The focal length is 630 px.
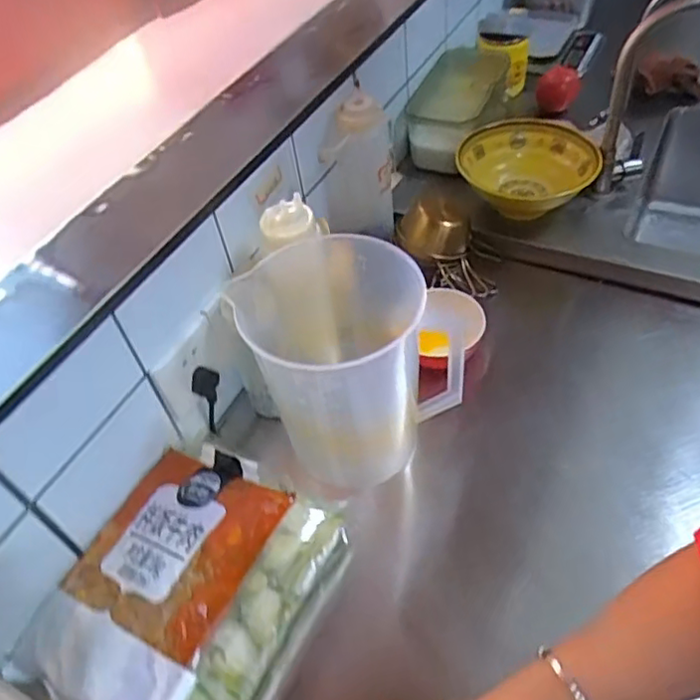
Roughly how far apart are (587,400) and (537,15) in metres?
0.746

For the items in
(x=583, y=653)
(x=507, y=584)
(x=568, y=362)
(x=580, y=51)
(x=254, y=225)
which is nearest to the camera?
(x=583, y=653)

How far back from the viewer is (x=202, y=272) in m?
0.714

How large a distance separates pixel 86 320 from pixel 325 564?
306mm

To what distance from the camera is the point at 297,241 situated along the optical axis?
60.5 centimetres

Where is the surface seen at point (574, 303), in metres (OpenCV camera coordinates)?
(0.289, -0.060, 0.813)

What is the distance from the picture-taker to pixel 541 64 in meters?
1.115

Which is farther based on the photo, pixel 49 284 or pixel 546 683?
pixel 49 284

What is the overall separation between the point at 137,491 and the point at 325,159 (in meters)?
0.419

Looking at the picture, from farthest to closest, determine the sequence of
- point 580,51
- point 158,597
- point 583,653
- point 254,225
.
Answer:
1. point 580,51
2. point 254,225
3. point 158,597
4. point 583,653

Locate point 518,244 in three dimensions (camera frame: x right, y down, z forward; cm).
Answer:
(23.0, -14.4, 86.1)

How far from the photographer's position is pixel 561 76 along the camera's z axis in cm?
101.9

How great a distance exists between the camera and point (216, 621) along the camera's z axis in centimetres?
51.9

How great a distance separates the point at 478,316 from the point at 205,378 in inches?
11.81

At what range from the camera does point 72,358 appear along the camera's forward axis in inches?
21.74

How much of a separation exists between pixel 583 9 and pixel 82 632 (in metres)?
1.258

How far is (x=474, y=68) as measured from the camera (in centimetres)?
100.4

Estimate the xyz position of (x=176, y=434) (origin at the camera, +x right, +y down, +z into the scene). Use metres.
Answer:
(-0.184, 0.089, 0.670)

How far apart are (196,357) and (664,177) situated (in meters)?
0.872

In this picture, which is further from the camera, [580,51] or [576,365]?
[580,51]

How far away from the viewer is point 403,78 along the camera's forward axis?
2.979 feet

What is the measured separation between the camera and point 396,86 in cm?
89.5

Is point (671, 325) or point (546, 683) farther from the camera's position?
point (671, 325)
